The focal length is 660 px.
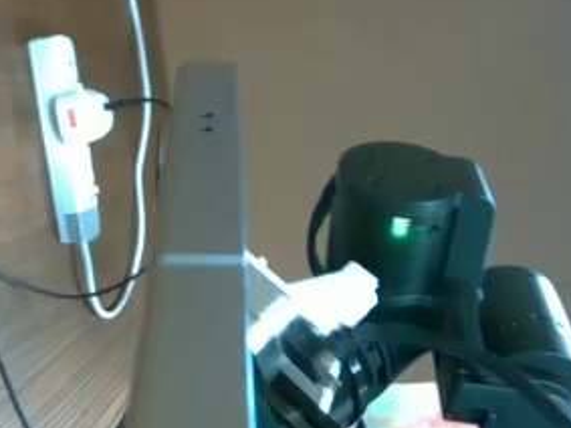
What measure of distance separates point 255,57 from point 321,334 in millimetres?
787

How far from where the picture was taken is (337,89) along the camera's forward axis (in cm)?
96.9

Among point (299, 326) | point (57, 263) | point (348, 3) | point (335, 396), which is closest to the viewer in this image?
point (299, 326)

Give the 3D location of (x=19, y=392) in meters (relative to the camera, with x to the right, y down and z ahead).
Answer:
(-0.226, 0.152, 0.538)

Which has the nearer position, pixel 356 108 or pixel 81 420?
pixel 81 420

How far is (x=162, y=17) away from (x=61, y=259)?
0.495 m

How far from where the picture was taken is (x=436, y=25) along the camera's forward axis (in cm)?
93.7

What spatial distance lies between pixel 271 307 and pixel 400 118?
0.772m

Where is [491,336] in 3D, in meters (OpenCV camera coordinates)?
(0.098, 0.059, 0.331)

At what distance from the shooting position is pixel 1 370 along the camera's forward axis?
0.514 m

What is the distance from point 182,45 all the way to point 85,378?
54.0 centimetres

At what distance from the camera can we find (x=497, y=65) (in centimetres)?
93.6

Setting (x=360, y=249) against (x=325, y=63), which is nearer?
(x=360, y=249)

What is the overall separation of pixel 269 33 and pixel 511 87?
13.70 inches

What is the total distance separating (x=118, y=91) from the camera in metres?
0.799

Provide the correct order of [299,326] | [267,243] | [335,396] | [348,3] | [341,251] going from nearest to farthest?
[299,326] → [335,396] → [341,251] → [348,3] → [267,243]

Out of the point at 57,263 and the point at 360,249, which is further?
the point at 57,263

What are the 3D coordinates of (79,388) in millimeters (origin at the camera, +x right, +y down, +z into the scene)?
(-207, 176, 644)

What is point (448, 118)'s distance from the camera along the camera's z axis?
0.956 m

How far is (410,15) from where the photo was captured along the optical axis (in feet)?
3.078

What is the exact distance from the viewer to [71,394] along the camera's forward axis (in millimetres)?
625

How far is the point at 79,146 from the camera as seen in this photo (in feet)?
2.054

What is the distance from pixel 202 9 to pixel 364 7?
0.238 meters
